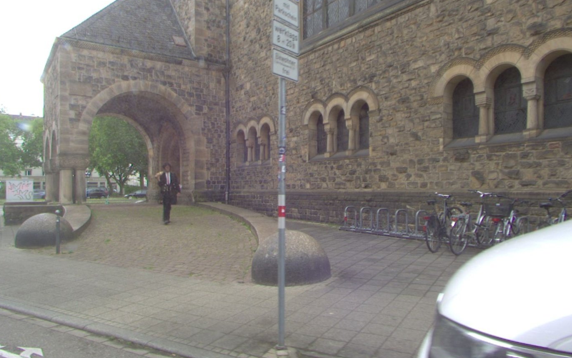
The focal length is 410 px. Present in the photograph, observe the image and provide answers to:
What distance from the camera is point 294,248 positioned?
20.2 feet

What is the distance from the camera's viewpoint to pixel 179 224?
1268cm

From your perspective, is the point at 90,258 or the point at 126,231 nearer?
the point at 90,258

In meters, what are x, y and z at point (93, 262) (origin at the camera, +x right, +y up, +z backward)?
(-3.82, -1.58, -7.99)

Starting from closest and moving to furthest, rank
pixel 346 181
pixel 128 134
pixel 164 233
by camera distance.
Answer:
pixel 164 233 < pixel 346 181 < pixel 128 134

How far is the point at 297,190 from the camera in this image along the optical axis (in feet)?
48.8

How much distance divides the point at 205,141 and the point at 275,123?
4.18m

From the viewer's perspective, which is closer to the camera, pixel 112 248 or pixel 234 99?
pixel 112 248

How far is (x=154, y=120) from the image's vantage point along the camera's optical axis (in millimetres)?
21644

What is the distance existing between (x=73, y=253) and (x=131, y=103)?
12.9 metres

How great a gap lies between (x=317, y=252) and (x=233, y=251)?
9.84ft

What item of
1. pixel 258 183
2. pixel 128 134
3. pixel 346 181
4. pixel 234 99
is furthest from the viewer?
pixel 128 134

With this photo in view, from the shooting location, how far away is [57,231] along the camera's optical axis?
9.83m

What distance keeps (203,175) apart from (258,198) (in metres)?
3.25

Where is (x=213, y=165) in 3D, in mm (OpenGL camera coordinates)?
(-3339, 599, -18848)

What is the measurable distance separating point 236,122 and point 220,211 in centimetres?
471

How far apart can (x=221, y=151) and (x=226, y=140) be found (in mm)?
535

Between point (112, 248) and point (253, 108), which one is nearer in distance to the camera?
point (112, 248)

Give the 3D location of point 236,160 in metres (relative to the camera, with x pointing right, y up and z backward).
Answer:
(-2.27, 0.82, -18.75)

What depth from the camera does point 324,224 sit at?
1330cm

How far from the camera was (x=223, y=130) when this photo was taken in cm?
1919

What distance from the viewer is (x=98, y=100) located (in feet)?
52.7

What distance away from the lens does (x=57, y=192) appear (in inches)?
711
